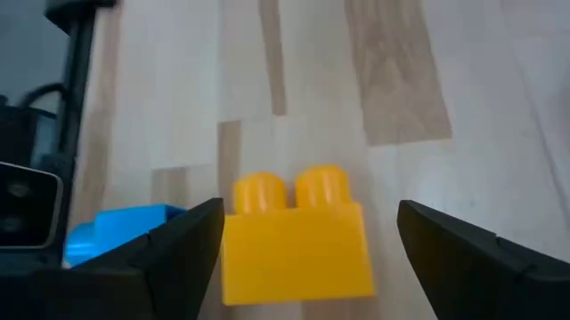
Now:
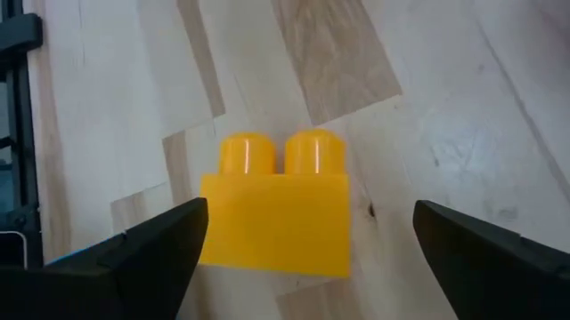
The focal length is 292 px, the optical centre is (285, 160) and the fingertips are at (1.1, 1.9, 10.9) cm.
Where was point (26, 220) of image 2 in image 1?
[61, 166]
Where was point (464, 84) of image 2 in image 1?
[507, 141]
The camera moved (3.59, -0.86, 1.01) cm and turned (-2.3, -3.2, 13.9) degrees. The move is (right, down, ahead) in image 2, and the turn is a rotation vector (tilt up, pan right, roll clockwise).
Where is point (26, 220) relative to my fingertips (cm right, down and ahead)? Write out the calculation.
Same point in image 1: (61, 166)
Lens distortion: small
With the camera's turn undone = (61, 166) rotated by (2.3, 3.2, -13.9) degrees = (93, 204)
Disparity in x = 93 - 26 = 67 px
Pixels from centre = 93 - 285 = -192 px
Depth = (focal length * move right - pixels from centre * move ahead) / disparity = (292 * 3.59 - (-192) * 1.01) / 67 = (1048.28 - (-193.92)) / 67 = 1242.2 / 67 = 18.5 cm
Right of the camera ≈ -16.6 cm
Down from the camera ≈ 3.8 cm
Offset = (right, down, depth) - fingertips = (-16.6, 3.8, 18.5) - (1.1, 1.9, 10.9) = (-17.7, 1.9, 7.6) cm
Is that point where the fingertips would close? no
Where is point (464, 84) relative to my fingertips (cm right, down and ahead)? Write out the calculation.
Same point in image 1: (507, 141)
Lens distortion: small
With the camera's turn undone = (507, 141) rotated by (2.3, 3.2, -13.9) degrees = (522, 70)
Disparity in x = 522 - 464 = 58 px
Pixels from centre = 522 - 285 = 237 px
Depth = (focal length * move right - pixels from centre * move ahead) / disparity = (292 * 3.59 - 237 * 1.01) / 58 = (1048.28 - 239.37) / 58 = 808.91 / 58 = 13.9 cm
Right of the camera = (x - centre x) * depth / focal length = (464 - 285) * 13.9 / 292 = 8.5 cm
Down from the camera = (y - centre y) * depth / focal length = (84 - 160) * 13.9 / 292 = -3.6 cm
Offset = (right, down, depth) - fingertips = (8.5, -3.6, 13.9) - (1.1, 1.9, 10.9) = (7.4, -5.5, 3.0) cm
Is that point where the fingertips would close? no
